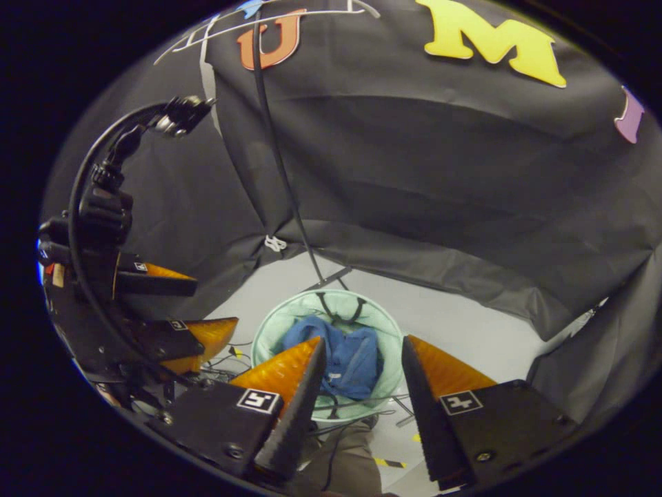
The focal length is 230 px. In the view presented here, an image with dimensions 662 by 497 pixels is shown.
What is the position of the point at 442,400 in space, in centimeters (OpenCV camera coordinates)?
(3.8, 6.4, 5.6)

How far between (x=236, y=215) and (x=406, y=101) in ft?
2.391

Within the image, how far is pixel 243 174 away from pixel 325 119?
1.166 feet

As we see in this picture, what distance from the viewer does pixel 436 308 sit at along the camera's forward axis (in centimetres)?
78.0

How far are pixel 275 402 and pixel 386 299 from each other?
32.81 inches

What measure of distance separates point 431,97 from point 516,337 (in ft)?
3.368

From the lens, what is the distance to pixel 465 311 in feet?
2.444

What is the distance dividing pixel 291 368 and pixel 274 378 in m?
0.014

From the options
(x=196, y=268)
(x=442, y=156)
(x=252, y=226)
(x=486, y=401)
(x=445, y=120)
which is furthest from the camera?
(x=196, y=268)

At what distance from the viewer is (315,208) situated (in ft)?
2.593

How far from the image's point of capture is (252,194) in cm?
77.7

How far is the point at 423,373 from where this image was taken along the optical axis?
8.7cm

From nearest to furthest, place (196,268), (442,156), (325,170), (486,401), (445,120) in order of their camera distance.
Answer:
(486,401) → (445,120) → (442,156) → (325,170) → (196,268)

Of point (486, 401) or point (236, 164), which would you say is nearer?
point (486, 401)

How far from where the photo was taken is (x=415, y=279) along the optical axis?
811 mm

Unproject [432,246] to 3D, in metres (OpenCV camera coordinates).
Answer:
(0.338, -0.008, 0.690)

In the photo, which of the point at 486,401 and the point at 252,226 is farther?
the point at 252,226

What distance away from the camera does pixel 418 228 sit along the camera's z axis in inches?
25.53

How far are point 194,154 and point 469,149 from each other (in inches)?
31.80

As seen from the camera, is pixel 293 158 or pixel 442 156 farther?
pixel 293 158

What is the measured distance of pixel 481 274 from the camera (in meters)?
0.676

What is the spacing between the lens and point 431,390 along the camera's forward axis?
70 mm

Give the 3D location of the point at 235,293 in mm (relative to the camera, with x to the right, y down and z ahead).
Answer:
(-481, 246, 1011)
